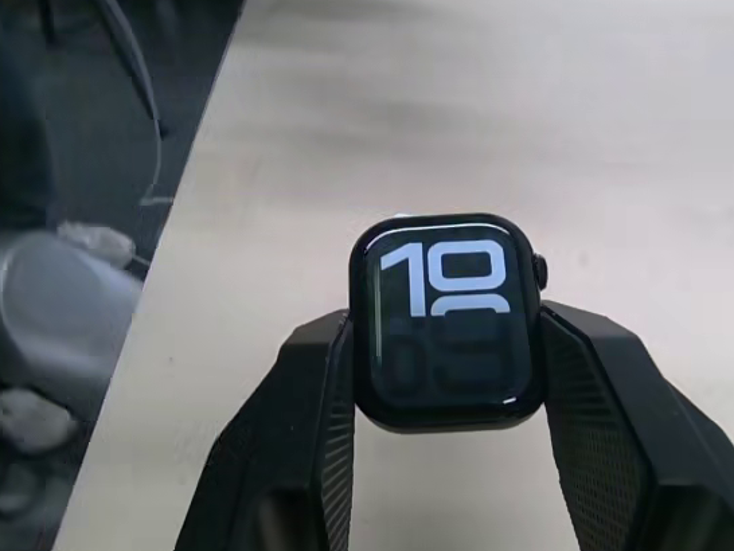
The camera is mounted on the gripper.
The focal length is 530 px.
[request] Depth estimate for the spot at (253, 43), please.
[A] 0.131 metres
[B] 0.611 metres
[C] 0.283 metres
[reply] C
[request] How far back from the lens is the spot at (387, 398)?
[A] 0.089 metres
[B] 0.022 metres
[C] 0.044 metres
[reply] A
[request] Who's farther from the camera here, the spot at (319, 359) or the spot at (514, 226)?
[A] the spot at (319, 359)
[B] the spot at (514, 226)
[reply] B
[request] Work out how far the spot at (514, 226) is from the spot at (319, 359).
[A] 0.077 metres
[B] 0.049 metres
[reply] B
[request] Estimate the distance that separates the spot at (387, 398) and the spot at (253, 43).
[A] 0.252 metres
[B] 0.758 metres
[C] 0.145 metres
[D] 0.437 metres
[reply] A
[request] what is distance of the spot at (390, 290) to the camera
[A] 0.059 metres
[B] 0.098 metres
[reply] B
